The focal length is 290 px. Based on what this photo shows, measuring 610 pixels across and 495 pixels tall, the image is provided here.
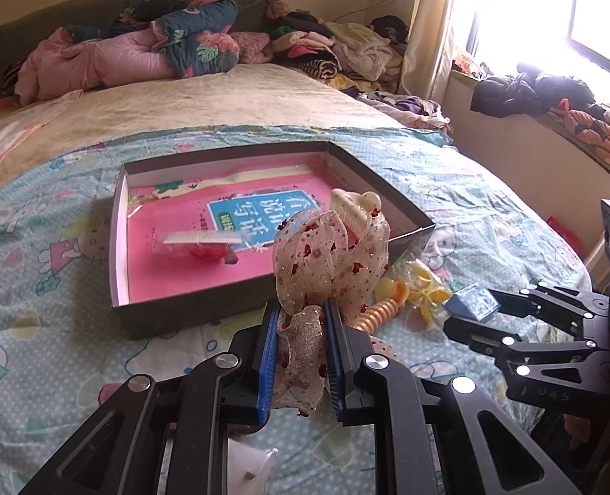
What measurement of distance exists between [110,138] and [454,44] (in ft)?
6.801

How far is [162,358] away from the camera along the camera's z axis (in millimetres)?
170

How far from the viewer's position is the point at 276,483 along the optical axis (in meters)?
0.126

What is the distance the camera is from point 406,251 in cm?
27.0

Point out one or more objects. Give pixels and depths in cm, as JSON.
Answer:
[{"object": "sheer ribbon bow", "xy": [327, 254], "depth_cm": 12.4}]

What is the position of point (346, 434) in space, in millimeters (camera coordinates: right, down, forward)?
(28, 123, 156)

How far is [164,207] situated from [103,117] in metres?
0.490

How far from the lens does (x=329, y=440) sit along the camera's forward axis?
15.2 centimetres

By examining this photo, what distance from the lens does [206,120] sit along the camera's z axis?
534 millimetres

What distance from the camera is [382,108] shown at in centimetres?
137.5

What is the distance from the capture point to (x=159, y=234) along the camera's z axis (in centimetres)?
26.1

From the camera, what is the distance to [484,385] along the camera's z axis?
0.625 feet

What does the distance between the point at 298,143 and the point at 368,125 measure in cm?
36.5

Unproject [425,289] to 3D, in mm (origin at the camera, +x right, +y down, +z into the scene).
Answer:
(110, 39, 244)

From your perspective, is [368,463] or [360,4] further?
[360,4]

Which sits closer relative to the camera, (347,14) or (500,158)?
(500,158)

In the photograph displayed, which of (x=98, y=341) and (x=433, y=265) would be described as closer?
(x=98, y=341)

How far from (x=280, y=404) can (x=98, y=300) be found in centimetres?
18.4
